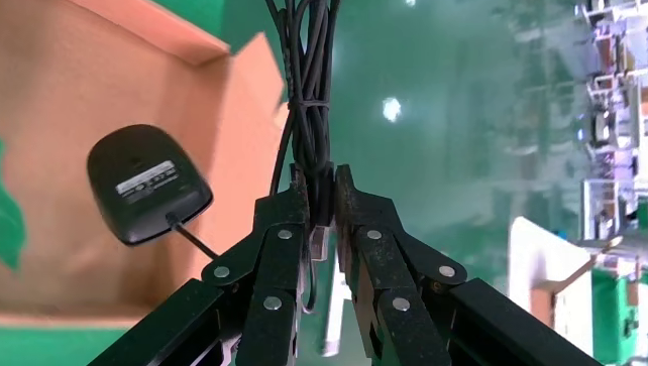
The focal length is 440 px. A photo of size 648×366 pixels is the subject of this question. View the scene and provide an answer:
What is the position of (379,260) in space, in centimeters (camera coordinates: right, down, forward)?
(1.2, 1.8, 10.4)

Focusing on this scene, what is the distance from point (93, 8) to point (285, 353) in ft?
1.229

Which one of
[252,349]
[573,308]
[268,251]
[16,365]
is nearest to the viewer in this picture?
[252,349]

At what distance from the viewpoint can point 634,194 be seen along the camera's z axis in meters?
5.527

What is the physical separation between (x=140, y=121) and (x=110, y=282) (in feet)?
0.468

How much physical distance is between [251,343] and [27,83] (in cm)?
33.1

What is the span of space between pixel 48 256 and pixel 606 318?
339.3 cm

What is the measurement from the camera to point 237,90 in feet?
1.419

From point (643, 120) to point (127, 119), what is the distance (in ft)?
21.922

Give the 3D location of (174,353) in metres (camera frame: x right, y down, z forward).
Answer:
(-0.028, 0.032, 0.082)

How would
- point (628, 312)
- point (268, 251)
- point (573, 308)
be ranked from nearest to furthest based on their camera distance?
point (268, 251)
point (573, 308)
point (628, 312)

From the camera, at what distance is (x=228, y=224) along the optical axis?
1.426 ft

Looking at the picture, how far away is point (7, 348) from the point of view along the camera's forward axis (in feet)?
0.964

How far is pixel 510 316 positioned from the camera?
9.1 cm

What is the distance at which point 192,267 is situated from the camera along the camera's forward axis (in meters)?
0.360

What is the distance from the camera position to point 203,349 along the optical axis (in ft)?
0.293

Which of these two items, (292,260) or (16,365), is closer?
(292,260)

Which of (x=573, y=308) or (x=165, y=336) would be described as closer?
(x=165, y=336)

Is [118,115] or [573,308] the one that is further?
[573,308]

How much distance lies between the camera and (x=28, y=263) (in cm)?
30.6

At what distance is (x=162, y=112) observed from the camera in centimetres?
40.2

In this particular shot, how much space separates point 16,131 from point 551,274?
1602mm

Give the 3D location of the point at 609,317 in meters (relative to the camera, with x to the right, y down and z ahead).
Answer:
(1.797, 0.849, 2.940)
